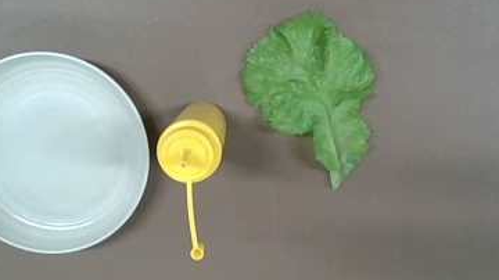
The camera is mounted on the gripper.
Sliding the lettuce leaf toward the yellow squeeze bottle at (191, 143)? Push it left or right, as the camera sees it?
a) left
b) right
a
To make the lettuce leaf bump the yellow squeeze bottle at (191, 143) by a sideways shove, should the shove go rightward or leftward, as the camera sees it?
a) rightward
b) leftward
b
